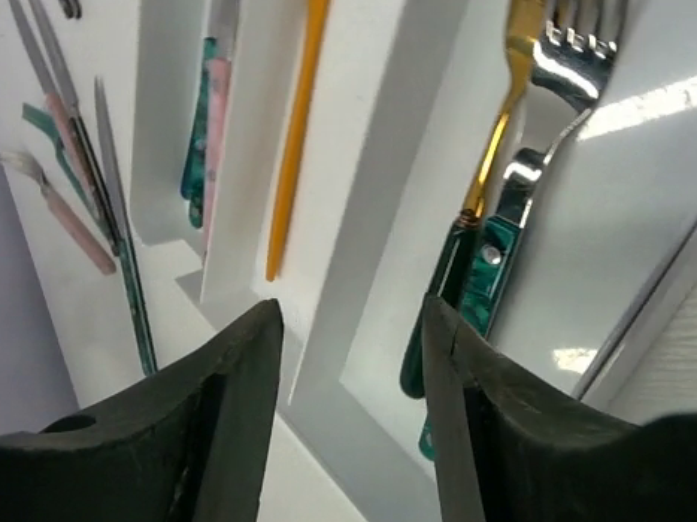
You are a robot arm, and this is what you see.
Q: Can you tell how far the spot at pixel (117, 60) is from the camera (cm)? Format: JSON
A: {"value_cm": 39.6}
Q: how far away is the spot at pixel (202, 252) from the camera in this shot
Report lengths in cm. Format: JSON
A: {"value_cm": 35.5}
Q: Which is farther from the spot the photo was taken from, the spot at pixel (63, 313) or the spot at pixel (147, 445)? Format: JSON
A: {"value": "spot at pixel (63, 313)"}
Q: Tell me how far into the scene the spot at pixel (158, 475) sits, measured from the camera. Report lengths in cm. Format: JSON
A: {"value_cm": 6.3}
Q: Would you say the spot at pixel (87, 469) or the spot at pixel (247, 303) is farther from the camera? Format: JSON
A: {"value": "spot at pixel (247, 303)"}
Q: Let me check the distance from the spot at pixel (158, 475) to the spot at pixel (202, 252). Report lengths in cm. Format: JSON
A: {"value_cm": 30.0}
